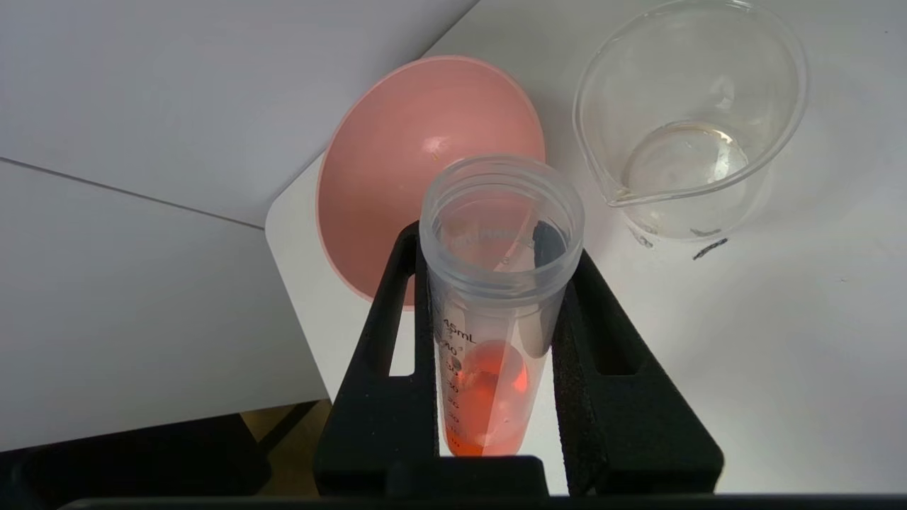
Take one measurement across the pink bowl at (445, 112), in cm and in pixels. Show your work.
Physical size ≈ 14.6 cm
Edges: (320, 234), (512, 80)
Size in pixels = √((512 − 320)² + (234 − 80)²) = 246 px
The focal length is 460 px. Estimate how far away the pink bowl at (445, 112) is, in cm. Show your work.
Depth = focal length × physical size / size in pixels = 460 × 14.6 / 246 = 27.3 cm
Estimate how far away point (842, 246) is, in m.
0.230
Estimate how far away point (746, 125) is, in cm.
25.7
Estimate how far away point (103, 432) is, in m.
0.615
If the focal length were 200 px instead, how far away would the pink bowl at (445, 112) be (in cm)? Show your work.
Depth = focal length × physical size / size in pixels = 200 × 14.6 / 246 = 11.9 cm
